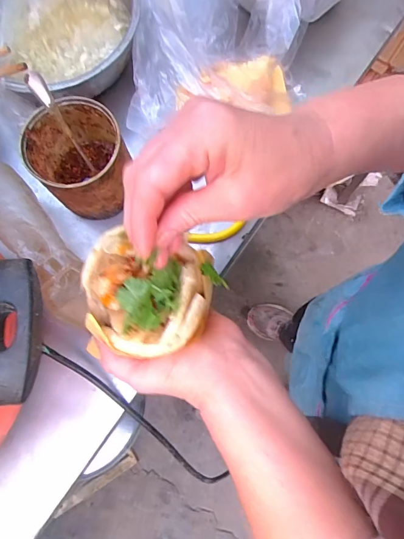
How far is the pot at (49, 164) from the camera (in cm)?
42.1
